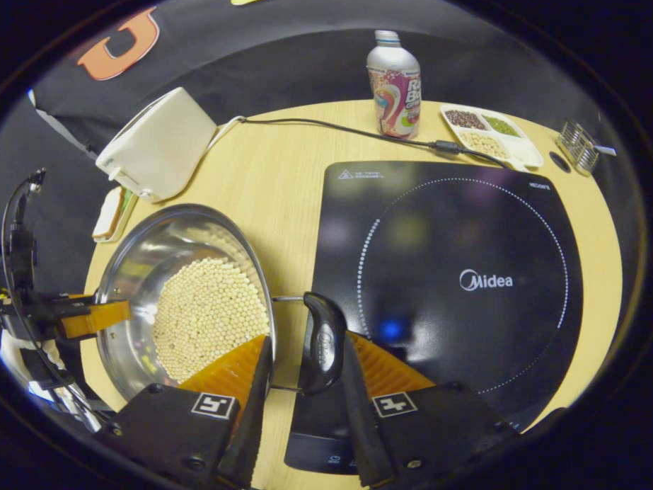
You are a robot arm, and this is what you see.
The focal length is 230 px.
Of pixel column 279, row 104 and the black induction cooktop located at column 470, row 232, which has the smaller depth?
That's the black induction cooktop located at column 470, row 232.

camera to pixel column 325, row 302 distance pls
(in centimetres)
Looks like 15 cm.

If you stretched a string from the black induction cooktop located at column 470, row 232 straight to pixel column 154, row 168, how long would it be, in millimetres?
I'd say 412 mm.

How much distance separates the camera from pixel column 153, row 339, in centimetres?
That's 19 cm.

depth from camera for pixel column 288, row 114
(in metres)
That's 0.38 m.

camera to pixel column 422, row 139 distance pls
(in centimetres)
It's roughly 28 cm from the lens.

